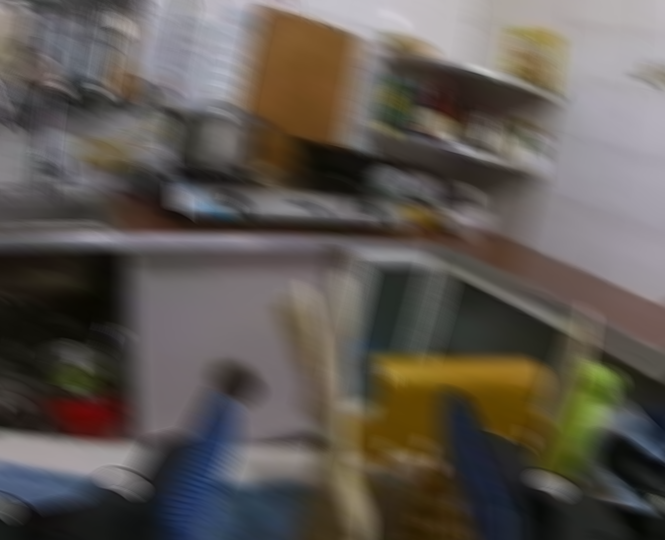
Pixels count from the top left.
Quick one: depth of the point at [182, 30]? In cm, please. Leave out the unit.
121
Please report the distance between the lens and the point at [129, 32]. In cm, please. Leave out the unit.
111
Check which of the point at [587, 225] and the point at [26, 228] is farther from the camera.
point at [587, 225]
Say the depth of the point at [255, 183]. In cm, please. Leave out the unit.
115
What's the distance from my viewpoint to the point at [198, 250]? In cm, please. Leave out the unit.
97
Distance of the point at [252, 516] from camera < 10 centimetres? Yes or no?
No.
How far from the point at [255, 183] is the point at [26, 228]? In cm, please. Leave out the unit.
61
